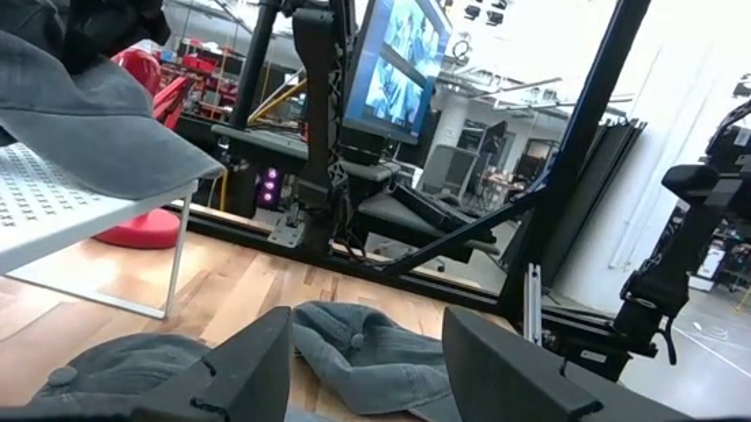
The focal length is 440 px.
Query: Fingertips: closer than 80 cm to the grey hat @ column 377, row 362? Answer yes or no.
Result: Yes
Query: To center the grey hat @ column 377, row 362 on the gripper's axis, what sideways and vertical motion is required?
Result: Right 4.1 cm / down 22.3 cm
